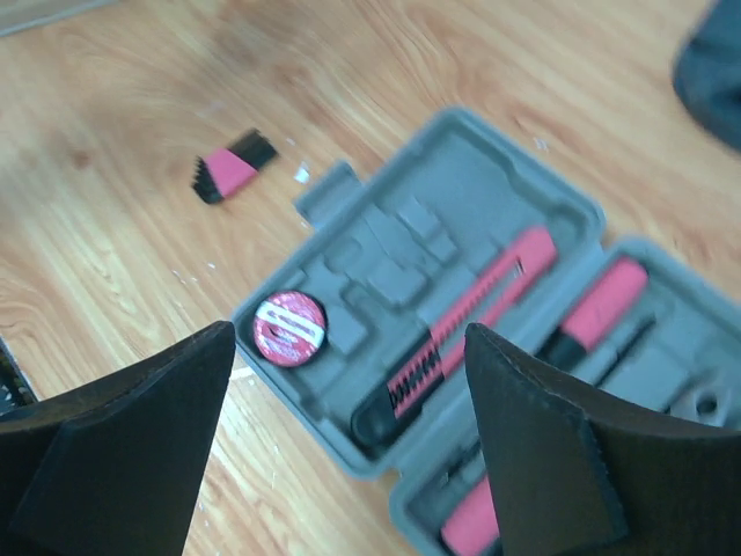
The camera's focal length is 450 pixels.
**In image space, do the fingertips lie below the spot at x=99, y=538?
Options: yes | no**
no

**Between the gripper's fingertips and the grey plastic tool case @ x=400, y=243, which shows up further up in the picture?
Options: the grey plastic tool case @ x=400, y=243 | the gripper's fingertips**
the grey plastic tool case @ x=400, y=243

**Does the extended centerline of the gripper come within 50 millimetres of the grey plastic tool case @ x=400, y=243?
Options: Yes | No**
No

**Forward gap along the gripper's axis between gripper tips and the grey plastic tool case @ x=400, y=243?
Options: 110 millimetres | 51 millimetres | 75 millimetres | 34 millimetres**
110 millimetres

